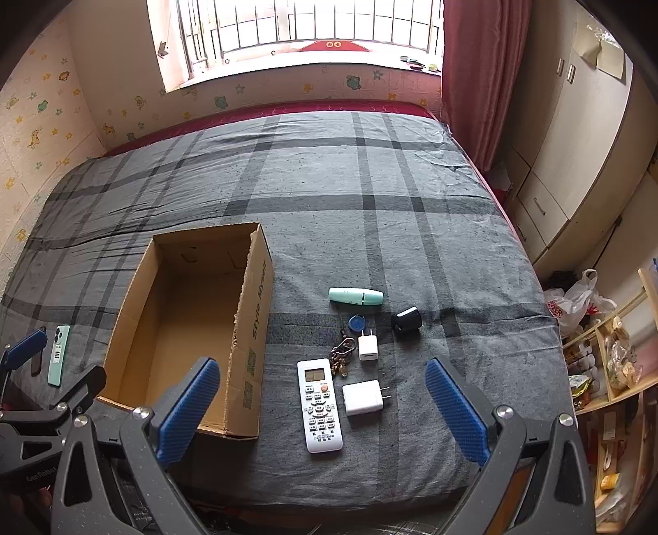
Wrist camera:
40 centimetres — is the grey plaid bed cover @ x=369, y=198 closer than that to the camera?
No

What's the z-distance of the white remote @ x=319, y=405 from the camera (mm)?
~311 millimetres

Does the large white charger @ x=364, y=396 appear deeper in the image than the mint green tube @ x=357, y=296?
No

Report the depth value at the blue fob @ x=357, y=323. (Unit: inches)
~15.4 inches

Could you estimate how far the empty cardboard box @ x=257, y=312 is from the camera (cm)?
~34.0 centimetres

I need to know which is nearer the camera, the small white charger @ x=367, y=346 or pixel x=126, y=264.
The small white charger @ x=367, y=346

